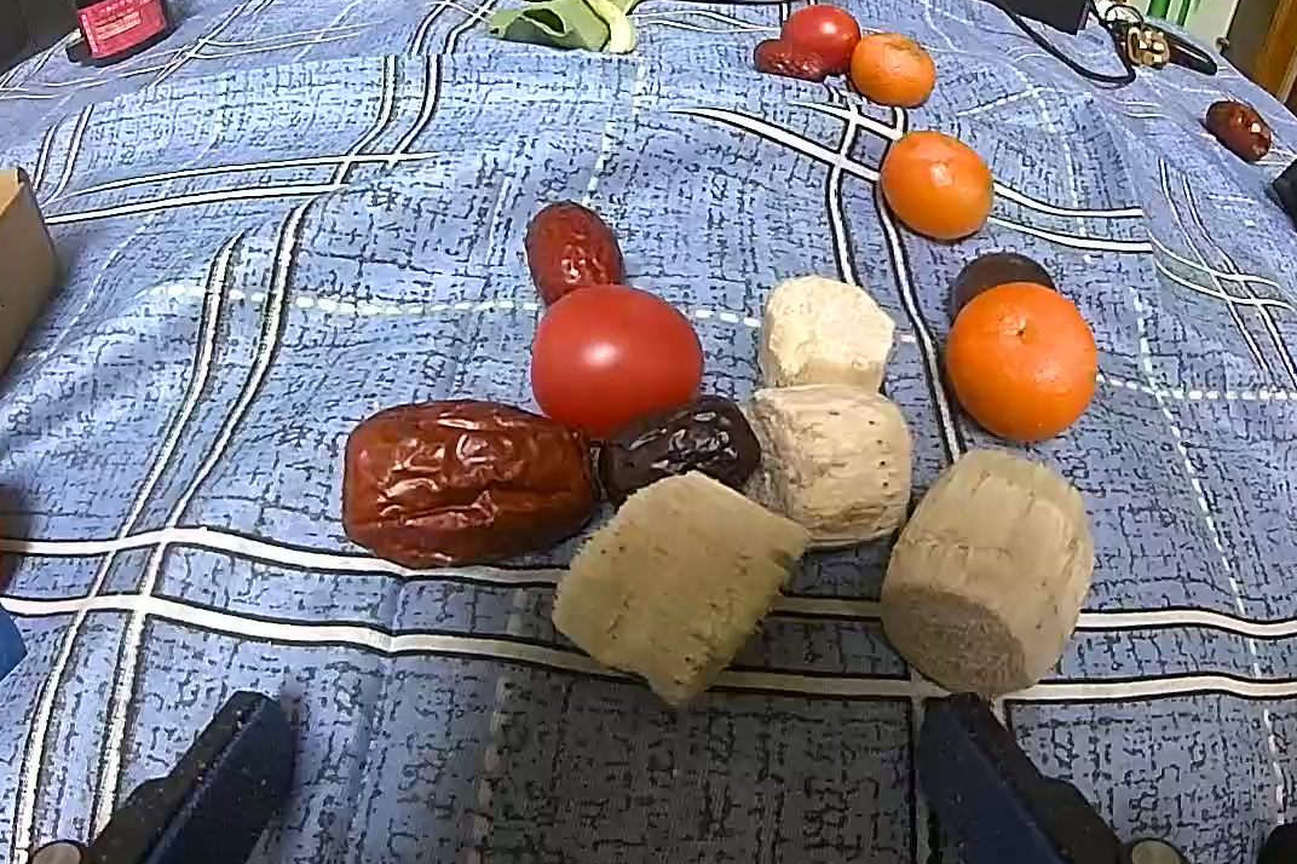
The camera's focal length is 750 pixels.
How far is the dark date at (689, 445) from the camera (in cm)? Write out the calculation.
True size: about 2.7 cm
Edge pixels: (595, 456), (757, 438)
Size in the image = sqrt((757 - 595)^2 + (456 - 438)^2) = 163 px
Depth = focal length * true size / size in the image = 750 * 2.7 / 163 = 12.4 cm
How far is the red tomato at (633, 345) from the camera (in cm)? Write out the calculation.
True size: about 3.1 cm
Edge pixels: (531, 386), (690, 323)
Size in the image = sqrt((690 - 531)^2 + (386 - 323)^2) = 171 px
Depth = focal length * true size / size in the image = 750 * 3.1 / 171 = 13.6 cm
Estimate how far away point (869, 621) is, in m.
0.122
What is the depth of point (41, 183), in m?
0.223
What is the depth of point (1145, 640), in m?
0.116
